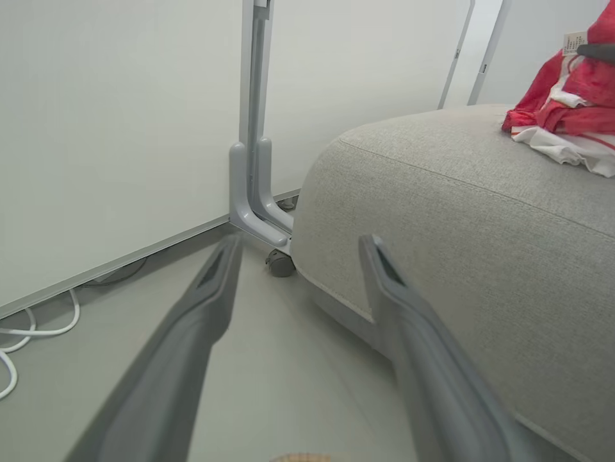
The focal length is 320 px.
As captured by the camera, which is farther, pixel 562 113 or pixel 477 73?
pixel 477 73

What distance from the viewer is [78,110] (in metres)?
0.407

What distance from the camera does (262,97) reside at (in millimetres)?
648

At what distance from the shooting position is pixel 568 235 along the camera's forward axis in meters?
0.277

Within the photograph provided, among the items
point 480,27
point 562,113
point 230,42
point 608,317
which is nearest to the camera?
point 608,317

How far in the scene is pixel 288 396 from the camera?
1.536 feet

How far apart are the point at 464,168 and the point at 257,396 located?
0.416m

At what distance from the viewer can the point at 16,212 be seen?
1.318 ft

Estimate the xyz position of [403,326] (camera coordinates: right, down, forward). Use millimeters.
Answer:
(20, 20, 66)

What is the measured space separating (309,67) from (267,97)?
13.7 cm

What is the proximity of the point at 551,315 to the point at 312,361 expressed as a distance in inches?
13.73

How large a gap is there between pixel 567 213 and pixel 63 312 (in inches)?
28.70

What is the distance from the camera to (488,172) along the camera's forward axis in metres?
0.332

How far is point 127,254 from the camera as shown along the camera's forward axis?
56.2cm

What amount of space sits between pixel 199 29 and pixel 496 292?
558 mm

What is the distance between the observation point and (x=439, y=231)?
13.37 inches

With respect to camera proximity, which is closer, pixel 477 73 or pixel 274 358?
pixel 274 358

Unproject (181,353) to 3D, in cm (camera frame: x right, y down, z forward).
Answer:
(-2.7, 2.6, 6.7)

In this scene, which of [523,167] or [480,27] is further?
[480,27]

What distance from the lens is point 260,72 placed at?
0.613m

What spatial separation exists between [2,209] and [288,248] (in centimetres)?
46.0

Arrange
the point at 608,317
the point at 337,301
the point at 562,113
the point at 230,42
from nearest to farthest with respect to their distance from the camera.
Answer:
the point at 608,317
the point at 562,113
the point at 337,301
the point at 230,42

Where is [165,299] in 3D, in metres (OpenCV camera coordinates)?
(-0.267, 0.129, 0.593)
